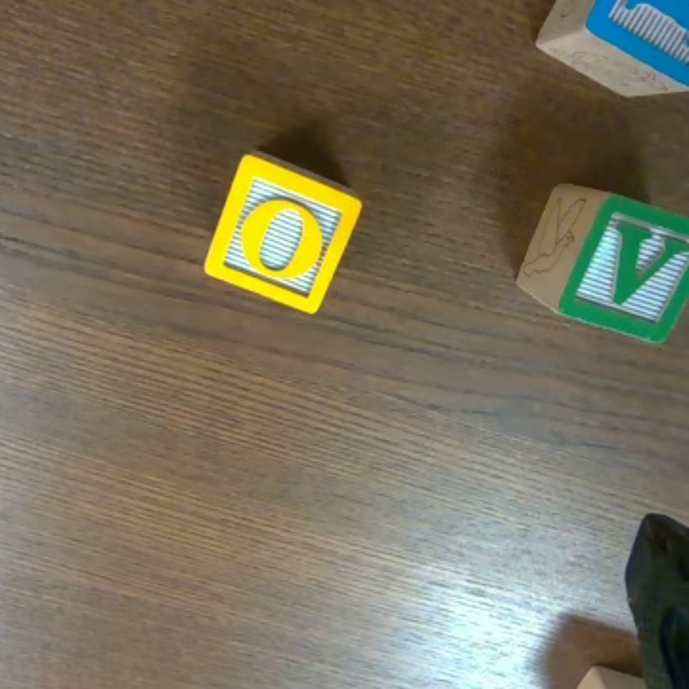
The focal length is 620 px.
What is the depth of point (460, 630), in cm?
22.2
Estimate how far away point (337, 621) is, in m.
0.223
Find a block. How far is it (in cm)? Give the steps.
Position in the image: (617, 257)
Edge pixels: (596, 324), (636, 202)
Span in pixels = sqrt((636 - 596)^2 + (324 - 202)^2) = 128 px
Real span: about 3.0 cm
Distance = focal length * real span / span in pixels = 620 * 3.0 / 128 = 14.5 cm
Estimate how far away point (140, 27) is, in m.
0.163
